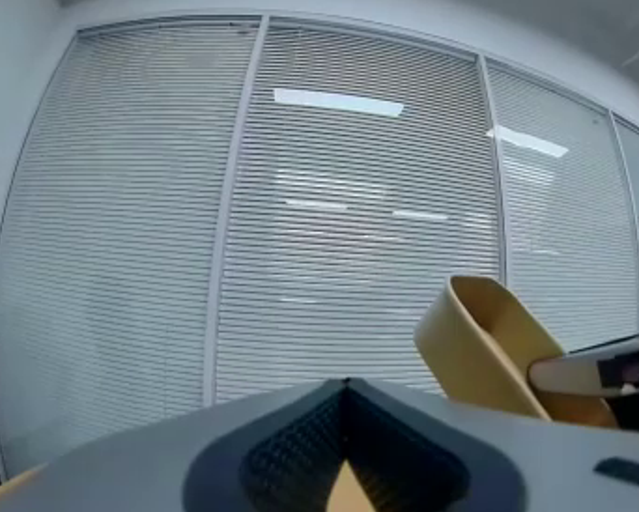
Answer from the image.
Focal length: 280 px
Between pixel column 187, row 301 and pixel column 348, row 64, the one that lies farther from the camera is pixel column 348, row 64.
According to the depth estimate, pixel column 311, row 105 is 959 mm from the camera.
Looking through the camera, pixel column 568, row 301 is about 928 mm away.
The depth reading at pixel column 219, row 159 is 912 mm.
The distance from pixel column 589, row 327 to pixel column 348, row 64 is 1548 mm.
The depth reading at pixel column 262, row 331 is 850 mm.
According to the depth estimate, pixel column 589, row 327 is 922 mm from the camera.
